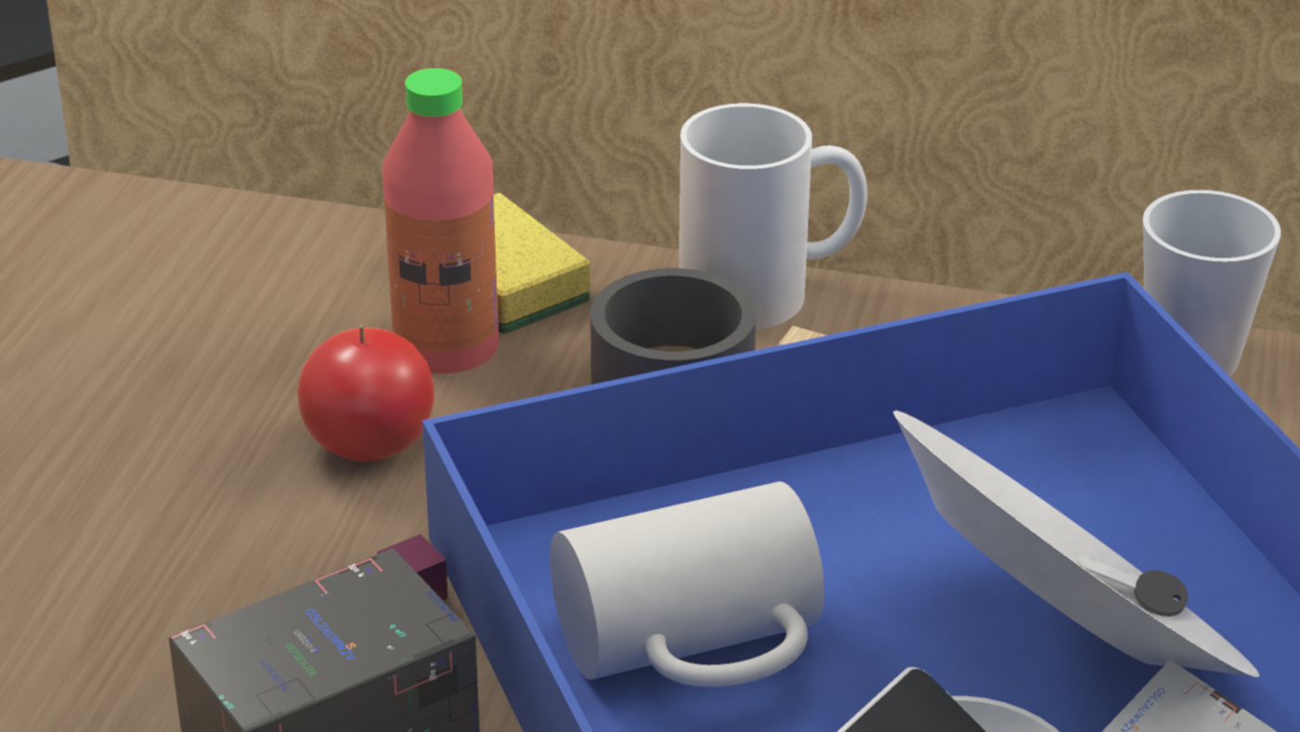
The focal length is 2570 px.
Query: Along the viewing direction, how far away is the mug @ (757, 202), in metres?
Result: Approx. 1.44 meters
Query: Along the viewing direction, how far away is the point at (628, 329), in metres?
Result: Approx. 1.46 meters
Query: Along the viewing direction, how far away is the point at (979, 446), in metres?
Result: Approx. 1.39 meters
Query: Along the viewing direction, how far away is the plate @ (1052, 564), in metres?
Result: Approx. 1.11 meters
Query: Along the viewing direction, how far away is the bottle @ (441, 229), in metres?
Result: Approx. 1.40 meters
Query: Along the viewing direction, how far away is the key @ (1146, 587), in metres?
Result: Approx. 1.26 meters
Query: Need to know the nearer one: the point at (481, 503) or the point at (612, 273).
Result: The point at (481, 503)
Query: does the camera sit more than 3.1 meters from the point at (921, 424)
(Y/N)
Result: N
